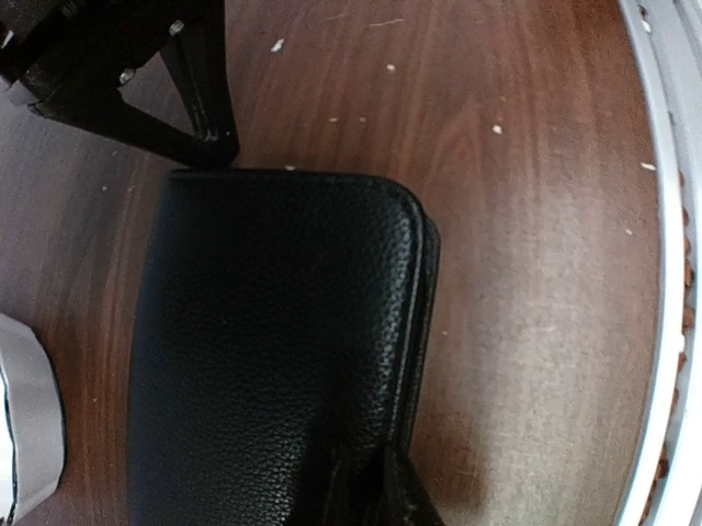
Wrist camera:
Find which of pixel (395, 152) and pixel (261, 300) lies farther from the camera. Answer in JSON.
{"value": "pixel (395, 152)"}
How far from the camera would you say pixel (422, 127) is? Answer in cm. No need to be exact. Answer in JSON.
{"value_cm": 14}
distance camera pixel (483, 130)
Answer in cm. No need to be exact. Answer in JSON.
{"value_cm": 13}
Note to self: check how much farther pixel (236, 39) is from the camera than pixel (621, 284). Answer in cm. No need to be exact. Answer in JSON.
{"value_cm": 6}
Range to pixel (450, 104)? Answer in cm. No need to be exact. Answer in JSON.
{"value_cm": 14}
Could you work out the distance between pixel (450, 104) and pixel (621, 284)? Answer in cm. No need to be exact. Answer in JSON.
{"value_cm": 10}
